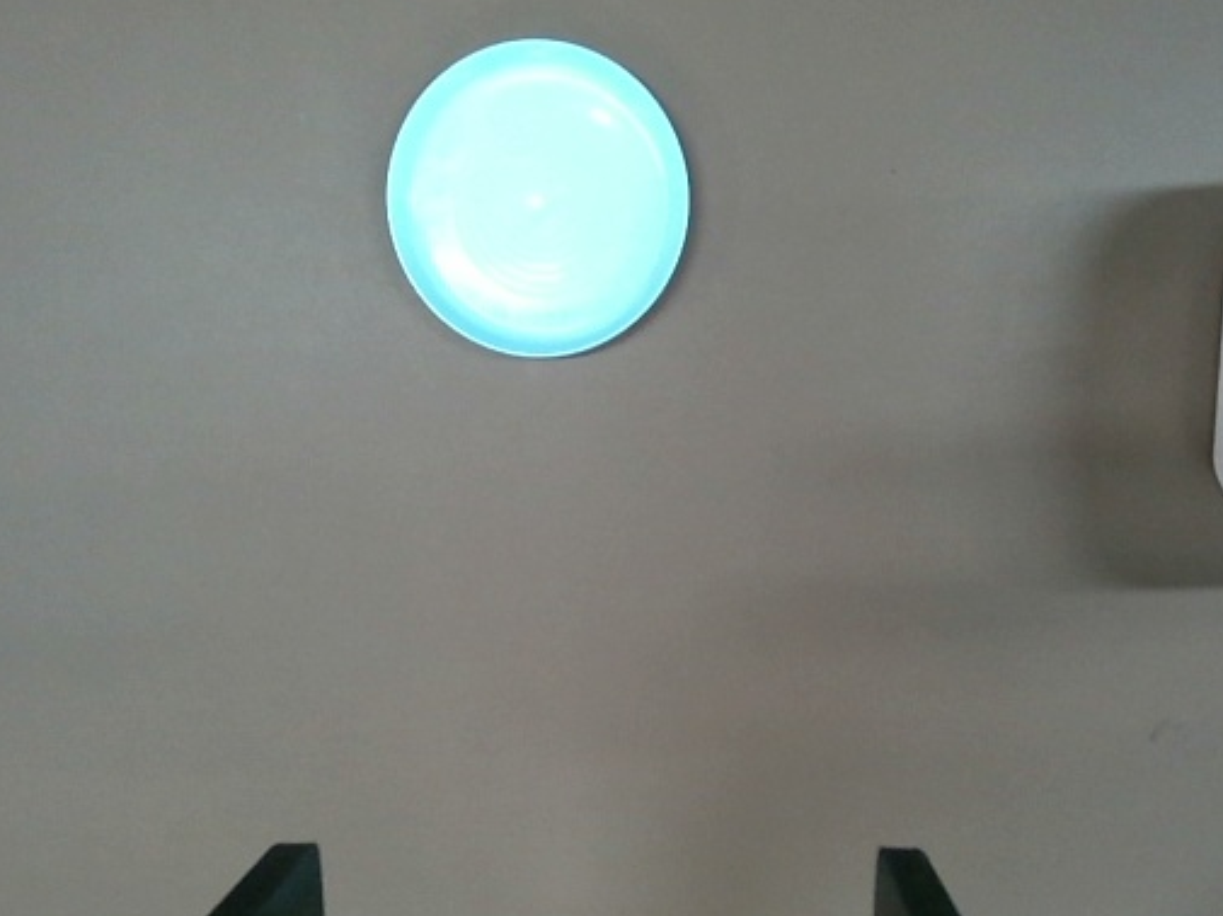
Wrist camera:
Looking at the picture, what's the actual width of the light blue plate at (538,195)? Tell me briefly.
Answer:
Side to side, the width of the light blue plate at (538,195) is about 18.5 centimetres.
